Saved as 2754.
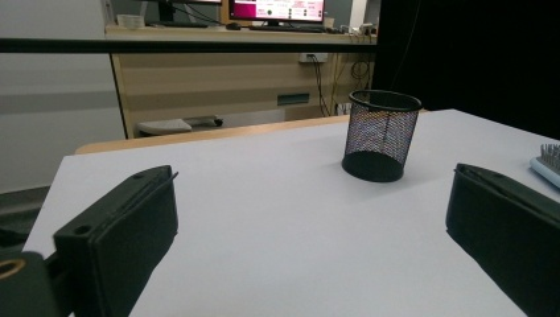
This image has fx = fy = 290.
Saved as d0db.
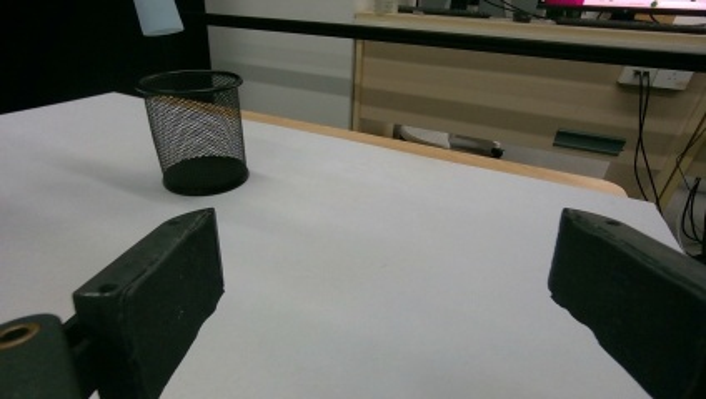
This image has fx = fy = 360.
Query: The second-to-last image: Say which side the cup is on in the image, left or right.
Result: Right.
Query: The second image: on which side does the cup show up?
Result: Left.
